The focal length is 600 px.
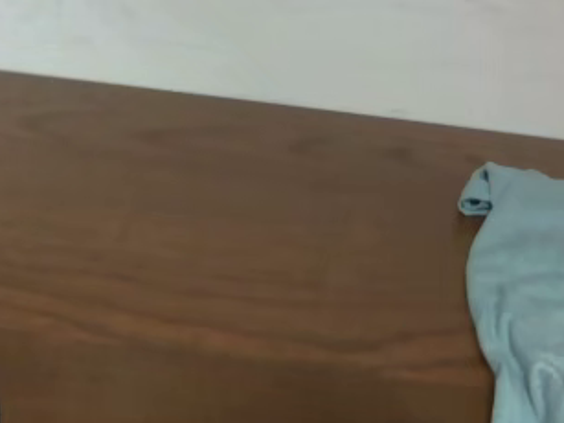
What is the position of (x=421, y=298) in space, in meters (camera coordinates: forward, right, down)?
(0.378, 0.088, 0.055)

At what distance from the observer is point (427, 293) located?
0.384 metres

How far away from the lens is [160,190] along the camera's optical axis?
17.73 inches

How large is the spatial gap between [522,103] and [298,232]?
0.301m

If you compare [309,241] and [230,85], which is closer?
[309,241]

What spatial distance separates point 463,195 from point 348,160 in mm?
106

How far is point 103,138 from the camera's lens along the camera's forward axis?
507mm

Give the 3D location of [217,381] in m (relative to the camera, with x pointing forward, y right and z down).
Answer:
(0.308, -0.033, 0.087)

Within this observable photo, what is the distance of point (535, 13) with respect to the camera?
532 mm

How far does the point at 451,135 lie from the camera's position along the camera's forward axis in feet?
1.921

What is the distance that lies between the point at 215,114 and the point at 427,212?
0.735ft

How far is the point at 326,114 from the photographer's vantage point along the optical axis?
594 mm

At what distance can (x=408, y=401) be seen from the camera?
0.311 meters

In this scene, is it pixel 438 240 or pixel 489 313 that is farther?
pixel 438 240

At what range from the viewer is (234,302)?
359 millimetres

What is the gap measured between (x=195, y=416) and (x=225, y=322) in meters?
0.064

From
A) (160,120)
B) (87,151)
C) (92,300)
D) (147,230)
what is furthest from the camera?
(160,120)

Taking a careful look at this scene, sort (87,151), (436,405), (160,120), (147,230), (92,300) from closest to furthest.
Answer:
(436,405)
(92,300)
(147,230)
(87,151)
(160,120)

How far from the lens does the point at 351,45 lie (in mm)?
562

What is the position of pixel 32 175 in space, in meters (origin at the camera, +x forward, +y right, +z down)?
(0.449, -0.188, -0.027)

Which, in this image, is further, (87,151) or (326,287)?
(87,151)

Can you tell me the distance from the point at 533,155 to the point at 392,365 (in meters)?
0.325

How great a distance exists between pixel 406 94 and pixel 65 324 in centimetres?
39.5
